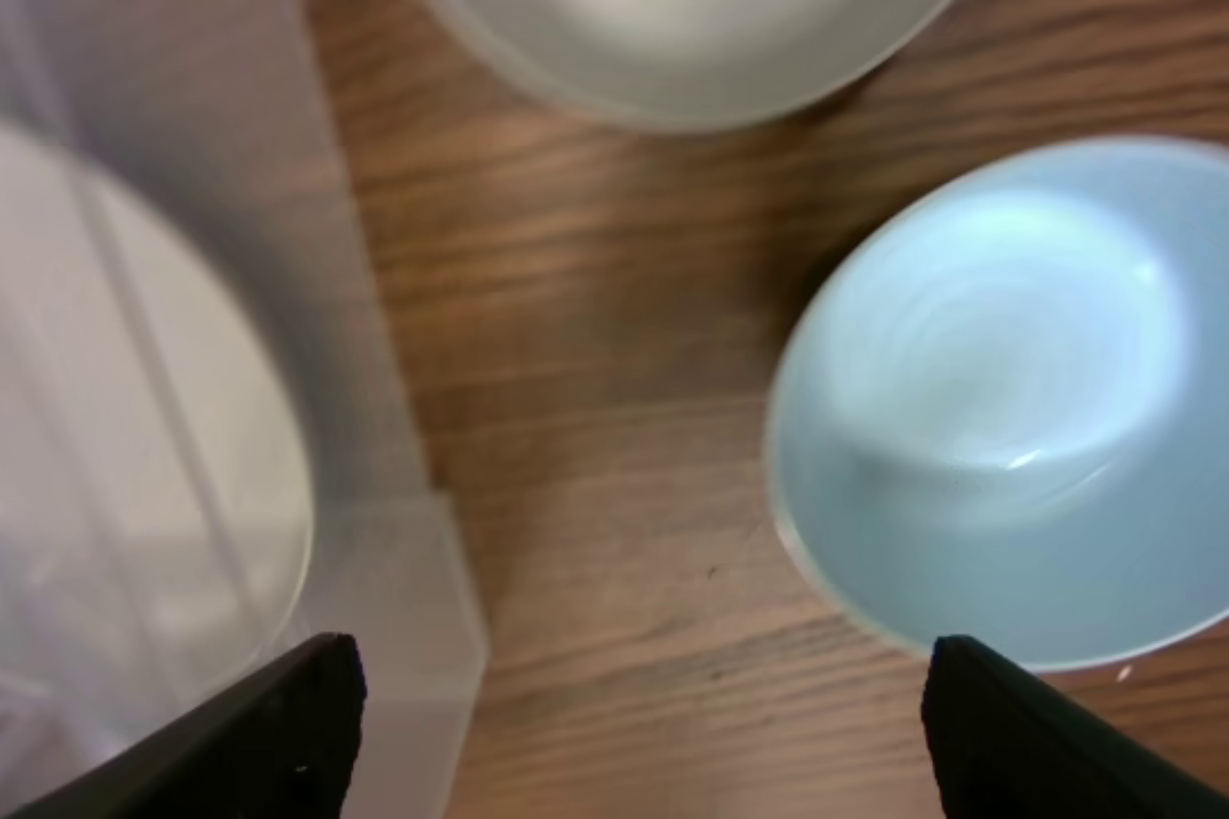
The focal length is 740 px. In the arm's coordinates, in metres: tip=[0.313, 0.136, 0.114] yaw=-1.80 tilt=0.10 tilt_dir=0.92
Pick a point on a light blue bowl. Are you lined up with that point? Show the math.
Light blue bowl: pixel (1065, 432)
Going straight down, the gripper lands at: (674, 369)
Error right in the picture ≈ 0.106 m
Error up in the picture ≈ -0.012 m
Picture right, in the arm's axes = (cos(yaw), sin(yaw)) = (cos(-1.80), sin(-1.80)) = (-0.227, -0.974)
Picture up, in the arm's axes = (-sin(yaw), cos(yaw)) = (0.974, -0.227)
Move = error right · picture right + error up · picture up = 0.106 · (-0.227, -0.974) + (-0.012) · (0.974, -0.227) = (-0.036, -0.101) m
Goal = tip + move = (0.313, 0.136) + (-0.036, -0.101) = (0.277, 0.035) m
Distance to move = √((-0.036)² + (-0.101)²) = 0.107 m
Lined up (within 0.02 m)? 0.107 ≥ 0.02, so no
